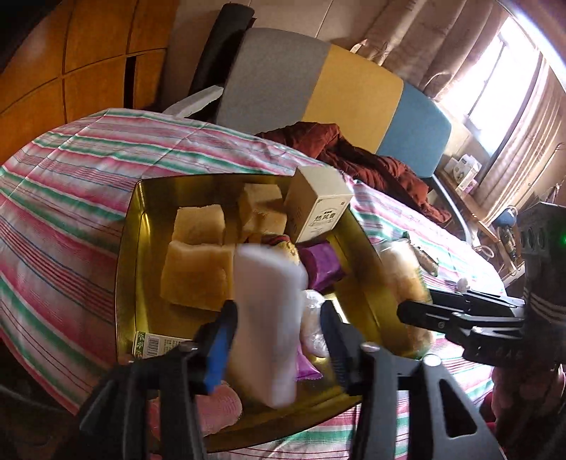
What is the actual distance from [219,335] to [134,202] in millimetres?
204

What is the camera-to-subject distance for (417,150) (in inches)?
33.42

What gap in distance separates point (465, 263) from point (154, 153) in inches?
32.62

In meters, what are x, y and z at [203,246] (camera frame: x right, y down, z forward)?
(-0.065, -0.001, 0.182)

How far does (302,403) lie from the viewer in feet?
0.56

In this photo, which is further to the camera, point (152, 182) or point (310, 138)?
point (310, 138)

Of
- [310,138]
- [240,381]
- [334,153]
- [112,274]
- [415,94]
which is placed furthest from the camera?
[415,94]

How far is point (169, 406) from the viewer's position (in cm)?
4.3

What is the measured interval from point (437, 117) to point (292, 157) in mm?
950

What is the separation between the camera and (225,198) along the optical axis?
288mm

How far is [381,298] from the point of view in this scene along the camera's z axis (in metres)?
0.24

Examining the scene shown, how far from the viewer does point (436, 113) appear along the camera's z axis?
720 mm

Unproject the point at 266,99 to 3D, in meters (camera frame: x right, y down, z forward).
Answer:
(-0.052, -0.643, 0.792)

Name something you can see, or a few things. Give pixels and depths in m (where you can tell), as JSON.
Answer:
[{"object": "white block", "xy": [267, 318]}, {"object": "gold tray", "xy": [129, 248], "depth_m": 0.185}, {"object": "beige carton", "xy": [318, 205], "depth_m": 0.221}]

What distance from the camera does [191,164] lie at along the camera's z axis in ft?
1.11

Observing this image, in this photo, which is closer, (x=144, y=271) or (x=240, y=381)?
(x=240, y=381)

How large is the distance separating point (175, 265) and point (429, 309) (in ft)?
0.68

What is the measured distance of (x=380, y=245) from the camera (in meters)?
0.35
